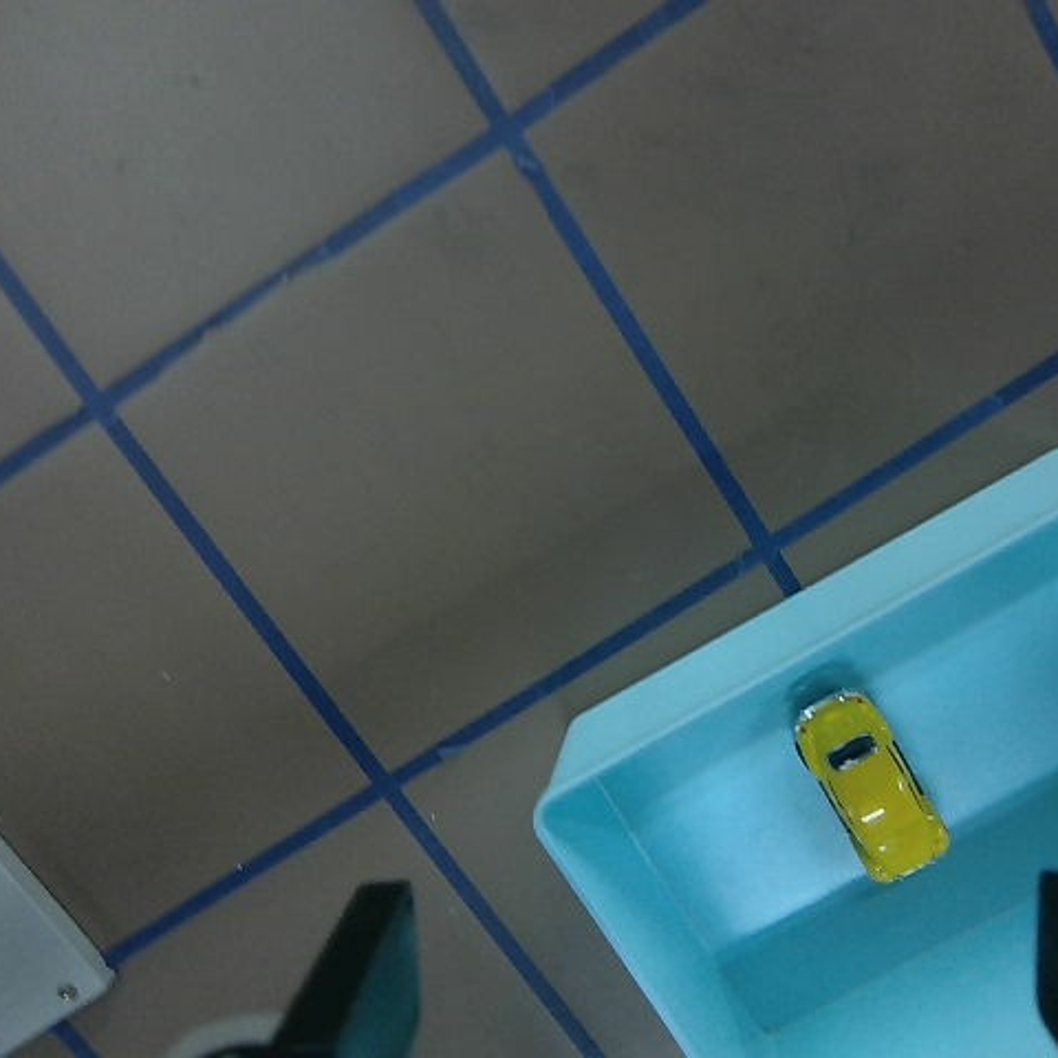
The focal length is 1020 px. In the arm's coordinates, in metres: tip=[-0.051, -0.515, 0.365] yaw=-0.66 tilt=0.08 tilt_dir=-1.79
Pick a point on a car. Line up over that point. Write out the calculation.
Car: at (847, 748)
Spot straight below the gripper: (645, 527)
Gap right in the image ≈ 0.100 m
Gap up in the image ≈ -0.112 m
Image right, in the arm's axes = (cos(yaw), sin(yaw)) = (cos(-0.66), sin(-0.66)) = (0.790, -0.613)
Image up, in the arm's axes = (-sin(yaw), cos(yaw)) = (0.613, 0.790)
Move = gap right · image right + gap up · image up = 0.100 · (0.790, -0.613) + (-0.112) · (0.613, 0.790) = (0.010, -0.150) m
Target = tip + move = (-0.051, -0.515) + (0.010, -0.150) = (-0.041, -0.665) m
Length of the move = √(0.010² + (-0.150)²) = 0.150 m
Lined up to begin with (within 0.02 m)? 0.150 ≥ 0.02, so no
